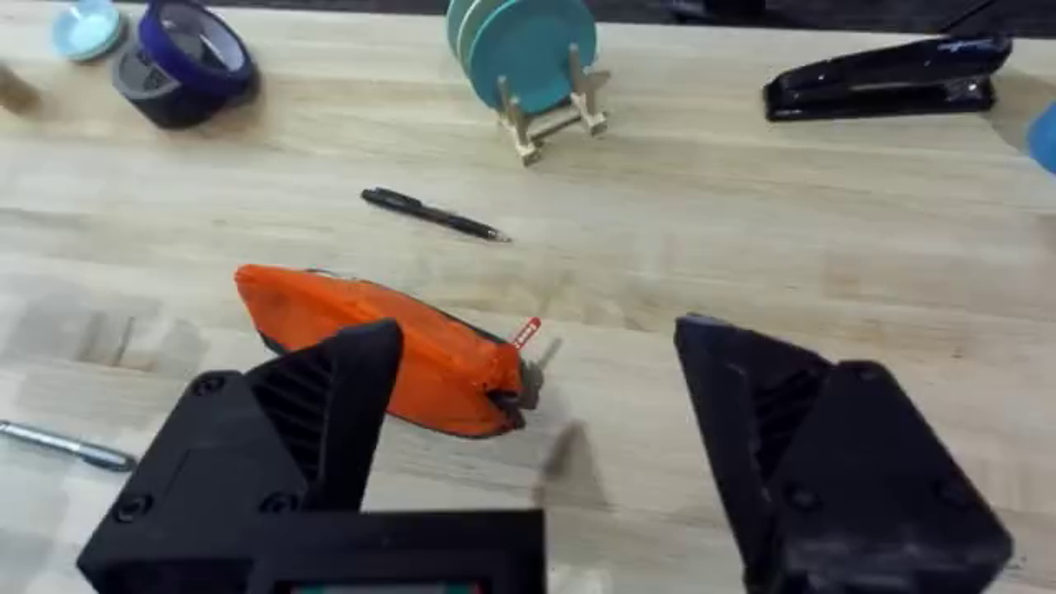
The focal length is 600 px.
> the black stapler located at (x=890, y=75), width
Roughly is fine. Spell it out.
Fifty-nine millimetres
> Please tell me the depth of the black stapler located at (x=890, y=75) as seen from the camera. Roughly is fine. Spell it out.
Four hundred eighty-five millimetres
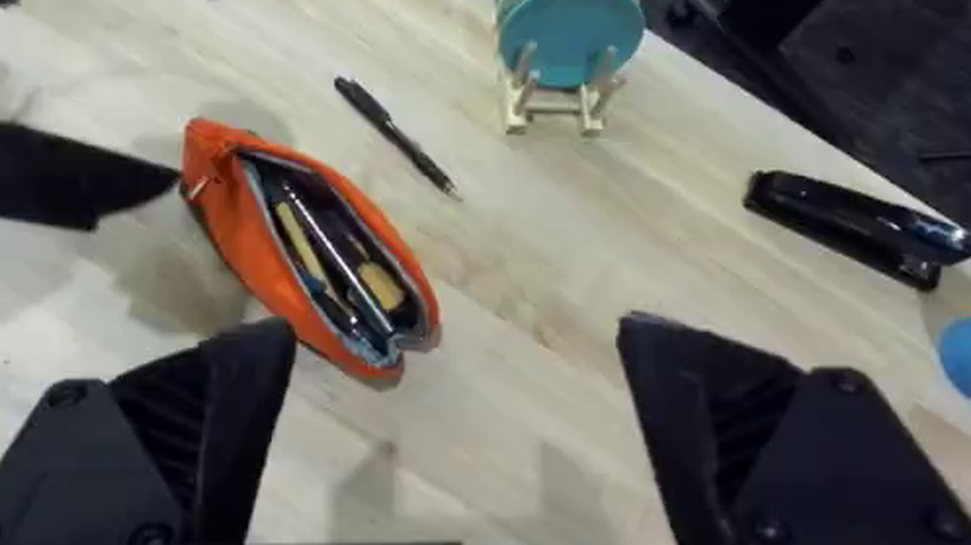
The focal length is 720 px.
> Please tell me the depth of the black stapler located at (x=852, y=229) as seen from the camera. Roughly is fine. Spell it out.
Six hundred four millimetres
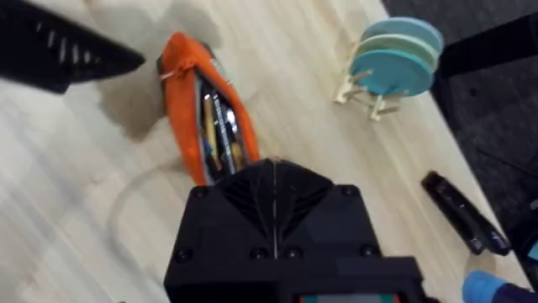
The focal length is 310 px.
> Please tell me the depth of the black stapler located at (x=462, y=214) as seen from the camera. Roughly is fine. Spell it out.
Five hundred twenty-one millimetres
